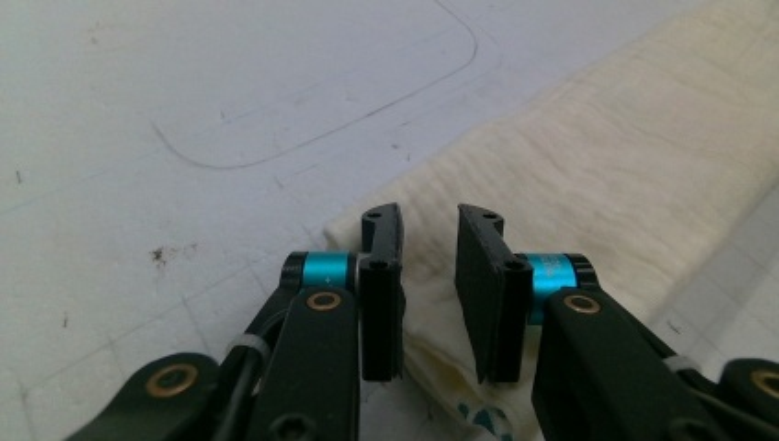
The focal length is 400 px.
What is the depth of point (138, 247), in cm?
11.7
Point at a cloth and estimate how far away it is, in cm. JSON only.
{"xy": [623, 173], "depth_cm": 14.3}
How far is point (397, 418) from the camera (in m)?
0.099
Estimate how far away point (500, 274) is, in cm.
7.3
